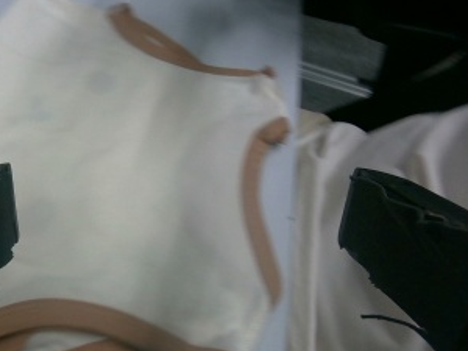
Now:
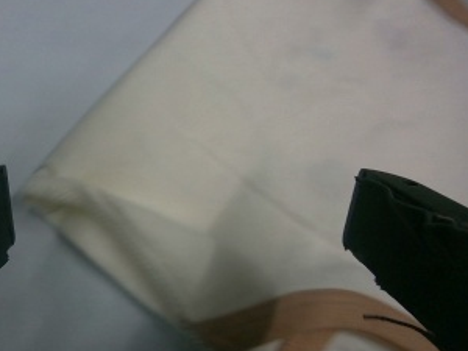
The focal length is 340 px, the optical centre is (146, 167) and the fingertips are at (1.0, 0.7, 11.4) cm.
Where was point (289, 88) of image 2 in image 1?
[7, 151]
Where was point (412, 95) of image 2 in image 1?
[114, 129]
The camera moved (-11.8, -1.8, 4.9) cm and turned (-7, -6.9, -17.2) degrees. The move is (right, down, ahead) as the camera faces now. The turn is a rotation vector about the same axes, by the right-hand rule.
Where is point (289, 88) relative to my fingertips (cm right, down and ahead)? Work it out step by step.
Match in image 1: (7, 151)
Lens distortion: small
Without the rotation = (7, 151) rotated by (7, 6.9, 17.2) degrees = (67, 77)
Disparity in x = 67 - 289 = -222 px
Pixels from centre = 67 - 146 = -79 px
Depth = (focal length * move right - pixels from centre * move ahead) / disparity = (340 * (-11.8) - (-79) * 4.9) / (-222) = (-4012 - (-387.1)) / (-222) = -3624.9 / (-222) = 16.3 cm
Right of the camera = (x - centre x) * depth / focal length = (289 - 146) * 16.3 / 340 = 6.9 cm
Down from the camera = (y - centre y) * depth / focal length = (88 - 167) * 16.3 / 340 = -3.8 cm
From the fingertips = (right, down, depth) - fingertips = (6.9, -3.8, 16.3) - (1.0, 0.7, 11.4) = (5.9, -4.5, 4.9) cm
Would the fingertips close on that exact spot? no
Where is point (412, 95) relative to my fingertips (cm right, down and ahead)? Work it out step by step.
Match in image 1: (114, 129)
Lens distortion: small
Without the rotation = (114, 129) rotated by (7, 6.9, 17.2) degrees = (173, 85)
Disparity in x = 173 - 412 = -239 px
Pixels from centre = 173 - 146 = 27 px
Depth = (focal length * move right - pixels from centre * move ahead) / disparity = (340 * (-11.8) - 27 * 4.9) / (-239) = (-4012 - 132.3) / (-239) = -4144.3 / (-239) = 17.3 cm
Right of the camera: about 13.7 cm
Down from the camera: about -3.7 cm
From the fingertips = (right, down, depth) - fingertips = (13.7, -3.7, 17.3) - (1.0, 0.7, 11.4) = (12.7, -4.4, 5.9) cm
Would the fingertips close on that exact spot? no
